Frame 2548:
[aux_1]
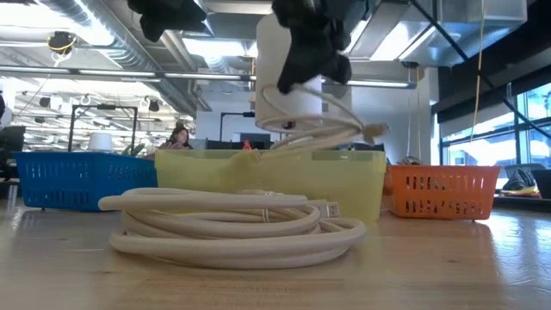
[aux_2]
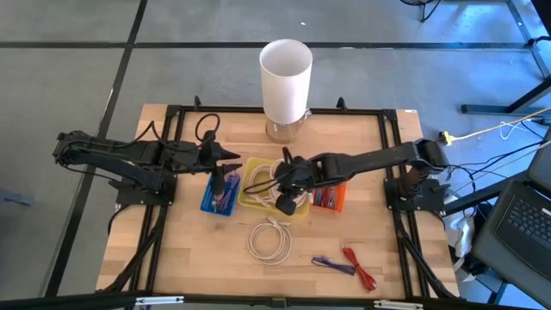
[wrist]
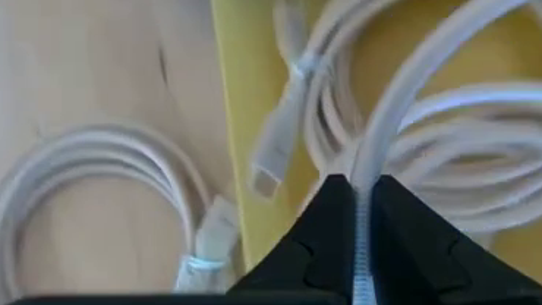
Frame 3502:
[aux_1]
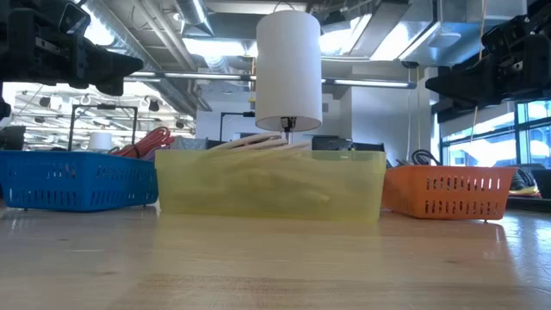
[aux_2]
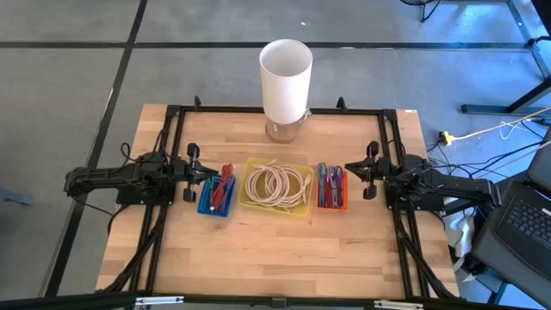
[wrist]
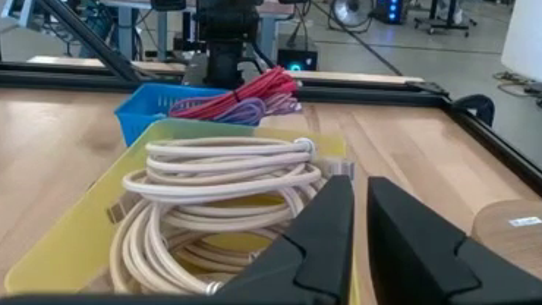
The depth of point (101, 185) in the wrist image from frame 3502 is 35.9 centimetres.
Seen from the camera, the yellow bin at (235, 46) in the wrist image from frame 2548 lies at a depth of 21.8 centimetres.
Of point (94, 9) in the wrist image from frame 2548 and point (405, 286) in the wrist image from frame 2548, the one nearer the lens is point (405, 286) in the wrist image from frame 2548.
